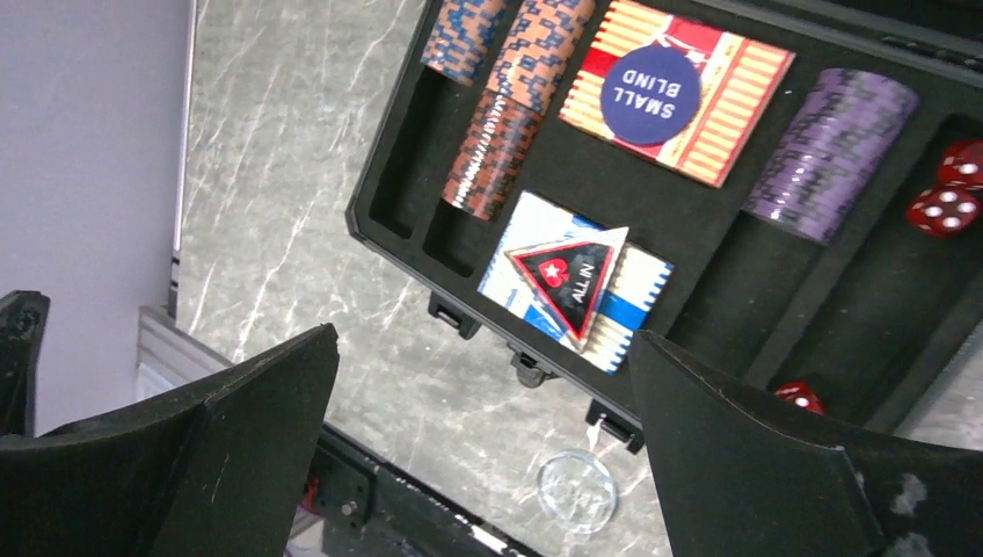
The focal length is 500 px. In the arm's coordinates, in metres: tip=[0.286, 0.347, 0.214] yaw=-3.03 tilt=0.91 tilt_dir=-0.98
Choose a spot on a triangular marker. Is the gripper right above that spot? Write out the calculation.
Triangular marker: pixel (565, 267)
Going straight down, the gripper lands at: (616, 291)
Offset right in the picture: about -0.025 m
Offset up in the picture: about 0.012 m
Picture right, in the arm's axes = (cos(yaw), sin(yaw)) = (cos(-3.03), sin(-3.03)) = (-0.994, -0.111)
Picture up, in the arm's axes = (-sin(yaw), cos(yaw)) = (0.111, -0.994)
Move = offset right * picture right + offset up * picture up = -0.025 * (-0.994, -0.111) + 0.012 * (0.111, -0.994) = (0.026, -0.009) m
New position = tip + move = (0.286, 0.347) + (0.026, -0.009) = (0.312, 0.338) m
Distance to move = sqrt(0.026^2 + (-0.009)^2) = 0.028 m
Lined up (within 0.02 m)? 0.028 >= 0.02, so no
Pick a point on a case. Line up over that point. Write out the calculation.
Case: pixel (847, 316)
Going straight down, the gripper lands at: (616, 291)
Offset right in the picture: about 0.103 m
Offset up in the picture: about -0.009 m
Picture right, in the arm's axes = (cos(yaw), sin(yaw)) = (cos(-3.03), sin(-3.03)) = (-0.994, -0.111)
Picture up, in the arm's axes = (-sin(yaw), cos(yaw)) = (0.111, -0.994)
Move = offset right * picture right + offset up * picture up = 0.103 * (-0.994, -0.111) + (-0.009) * (0.111, -0.994) = (-0.103, -0.002) m
New position = tip + move = (0.286, 0.347) + (-0.103, -0.002) = (0.183, 0.345) m
Distance to move = sqrt((-0.103)^2 + (-0.002)^2) = 0.103 m
Lined up before the move (within 0.02 m)? 0.103 >= 0.02, so no
